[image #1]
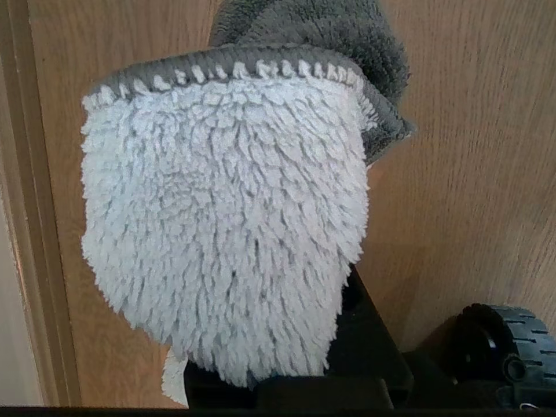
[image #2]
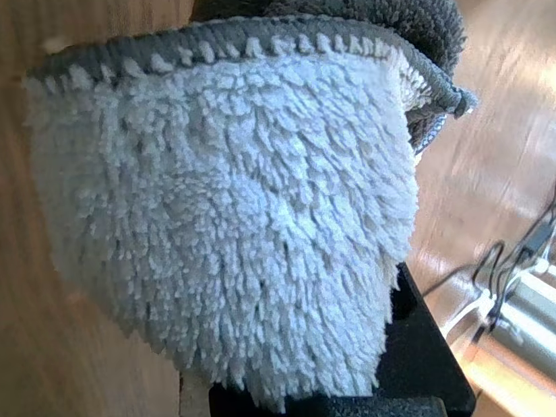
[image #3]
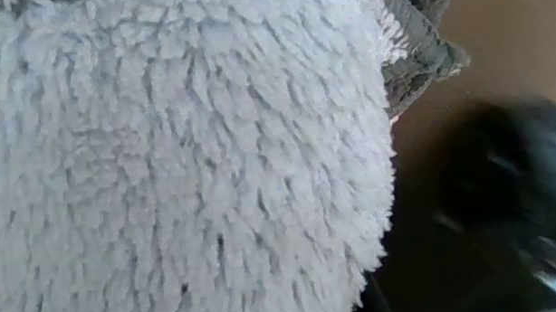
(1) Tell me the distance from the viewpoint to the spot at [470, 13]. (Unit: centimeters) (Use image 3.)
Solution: 49.1
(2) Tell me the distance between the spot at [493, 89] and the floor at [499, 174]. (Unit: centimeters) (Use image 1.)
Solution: 10.2
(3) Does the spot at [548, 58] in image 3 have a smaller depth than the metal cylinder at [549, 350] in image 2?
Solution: Yep.
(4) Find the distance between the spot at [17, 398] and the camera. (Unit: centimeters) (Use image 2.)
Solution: 26.1
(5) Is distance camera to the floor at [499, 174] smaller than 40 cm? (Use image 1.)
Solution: Nope.
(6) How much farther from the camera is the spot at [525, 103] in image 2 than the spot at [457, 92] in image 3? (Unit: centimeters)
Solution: 8.9
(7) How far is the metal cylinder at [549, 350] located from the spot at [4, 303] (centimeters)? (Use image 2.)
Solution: 137.5
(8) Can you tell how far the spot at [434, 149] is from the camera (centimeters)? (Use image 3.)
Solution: 55.2
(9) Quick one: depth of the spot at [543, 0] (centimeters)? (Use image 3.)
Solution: 50.1
